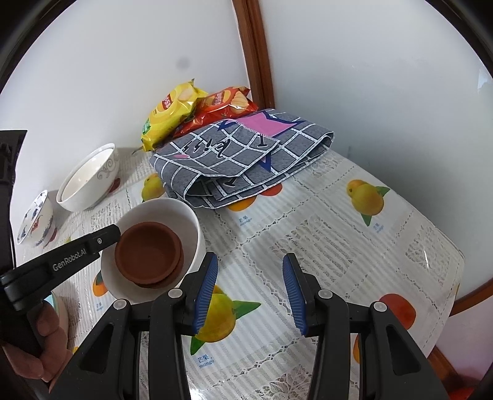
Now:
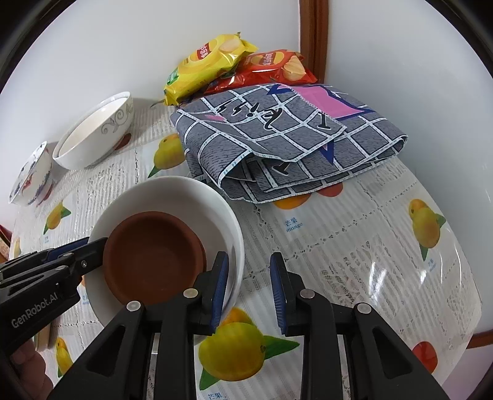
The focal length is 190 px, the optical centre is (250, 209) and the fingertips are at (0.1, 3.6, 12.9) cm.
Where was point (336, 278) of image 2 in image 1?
[281, 250]
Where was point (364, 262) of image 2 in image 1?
[305, 235]
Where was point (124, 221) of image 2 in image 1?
[127, 230]
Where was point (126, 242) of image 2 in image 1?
[129, 244]
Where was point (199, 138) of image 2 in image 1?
[170, 172]
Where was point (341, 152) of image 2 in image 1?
[277, 160]
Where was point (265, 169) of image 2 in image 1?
[218, 185]
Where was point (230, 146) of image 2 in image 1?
[189, 173]
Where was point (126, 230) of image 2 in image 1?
[128, 236]
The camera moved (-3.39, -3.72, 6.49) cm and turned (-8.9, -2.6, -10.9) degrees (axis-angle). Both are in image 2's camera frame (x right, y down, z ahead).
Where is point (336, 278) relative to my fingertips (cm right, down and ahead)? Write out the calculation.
In image 1: (281, 250)
Lens distortion: too large to triangulate
Estimated depth ≈ 14.0 cm
Right of the camera ≈ 7.2 cm
Down from the camera ≈ 5.7 cm
Offset = (right, down, depth) - fingertips = (7.2, 5.7, 14.0) - (0.1, 3.6, 12.9) = (7.1, 2.1, 1.1) cm
Between the fingers? no
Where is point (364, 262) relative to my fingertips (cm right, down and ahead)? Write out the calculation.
In image 1: (305, 235)
Lens distortion: too large to triangulate
Estimated depth ≈ 14.3 cm
Right of the camera ≈ 10.2 cm
Down from the camera ≈ 4.8 cm
Offset = (right, down, depth) - fingertips = (10.2, 4.8, 14.3) - (0.1, 3.6, 12.9) = (10.1, 1.2, 1.4) cm
Between the fingers? no
